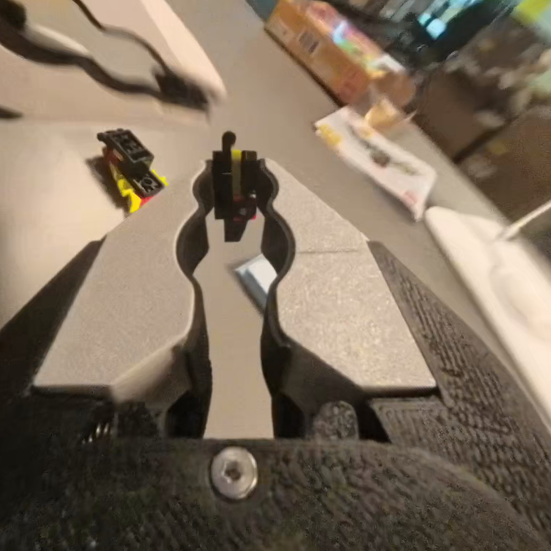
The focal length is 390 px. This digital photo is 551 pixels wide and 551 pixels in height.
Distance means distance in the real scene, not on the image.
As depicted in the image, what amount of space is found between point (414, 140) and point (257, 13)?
281mm

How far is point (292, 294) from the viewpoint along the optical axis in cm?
8.4

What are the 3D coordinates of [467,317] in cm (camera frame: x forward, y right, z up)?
(35.6, 15.6, -2.7)

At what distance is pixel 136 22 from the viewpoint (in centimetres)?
10.3

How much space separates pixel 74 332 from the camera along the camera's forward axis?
7.3cm

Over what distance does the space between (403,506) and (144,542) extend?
0.031 m

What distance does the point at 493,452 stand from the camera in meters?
0.065

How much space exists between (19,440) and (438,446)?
6.1 cm

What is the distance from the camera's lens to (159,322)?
7.6 cm

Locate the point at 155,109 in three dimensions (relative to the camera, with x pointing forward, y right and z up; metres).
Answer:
(0.124, -0.042, 0.058)

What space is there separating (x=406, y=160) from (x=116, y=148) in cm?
34.8

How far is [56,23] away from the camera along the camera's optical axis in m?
0.240

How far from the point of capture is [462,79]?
2.479 metres

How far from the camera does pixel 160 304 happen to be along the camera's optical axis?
0.079 m

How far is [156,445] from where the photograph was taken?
0.057 metres

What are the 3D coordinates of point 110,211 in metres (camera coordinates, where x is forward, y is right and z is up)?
(0.199, -0.089, 0.036)
